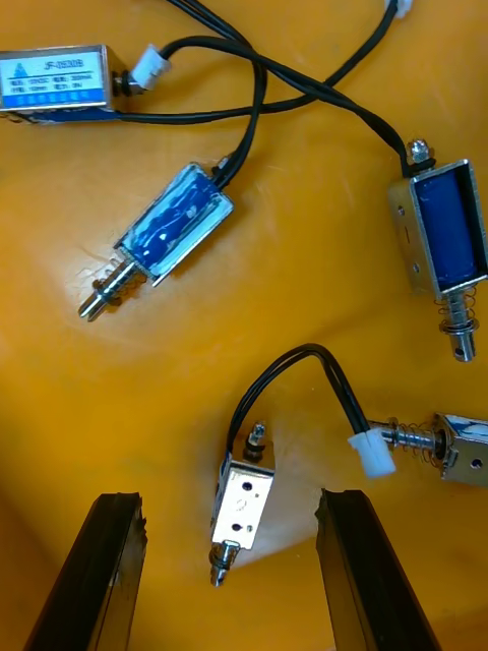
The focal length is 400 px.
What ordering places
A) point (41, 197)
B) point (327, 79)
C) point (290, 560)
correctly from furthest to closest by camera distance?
point (290, 560)
point (41, 197)
point (327, 79)

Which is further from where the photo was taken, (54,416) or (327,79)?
(54,416)

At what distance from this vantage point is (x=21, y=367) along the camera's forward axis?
13.1cm

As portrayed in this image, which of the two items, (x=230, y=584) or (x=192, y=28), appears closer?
(x=192, y=28)

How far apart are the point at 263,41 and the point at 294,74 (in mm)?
18

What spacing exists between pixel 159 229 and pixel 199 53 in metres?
0.05

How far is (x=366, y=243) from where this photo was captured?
4.36 inches

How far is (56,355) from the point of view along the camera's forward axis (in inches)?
5.06

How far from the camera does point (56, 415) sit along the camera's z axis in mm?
134

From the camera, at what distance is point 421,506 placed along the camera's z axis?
12.8 centimetres

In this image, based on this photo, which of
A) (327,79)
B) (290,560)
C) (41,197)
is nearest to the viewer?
(327,79)

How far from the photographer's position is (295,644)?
5.75 inches

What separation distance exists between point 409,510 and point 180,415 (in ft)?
0.26

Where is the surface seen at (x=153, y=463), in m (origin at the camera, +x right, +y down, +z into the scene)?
(-0.027, 0.050, 0.134)

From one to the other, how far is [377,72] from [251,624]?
0.18 meters

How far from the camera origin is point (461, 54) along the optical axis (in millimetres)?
97

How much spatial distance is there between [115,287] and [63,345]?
3.3 centimetres

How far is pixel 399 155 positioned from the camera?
10.2 cm

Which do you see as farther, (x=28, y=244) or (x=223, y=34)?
(x=28, y=244)

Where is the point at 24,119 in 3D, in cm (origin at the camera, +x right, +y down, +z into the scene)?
(-5.6, -5.3, 10.6)

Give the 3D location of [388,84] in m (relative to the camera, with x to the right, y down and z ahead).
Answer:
(0.039, -0.059, 0.101)

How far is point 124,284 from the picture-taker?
0.11 meters

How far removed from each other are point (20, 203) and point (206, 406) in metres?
0.08
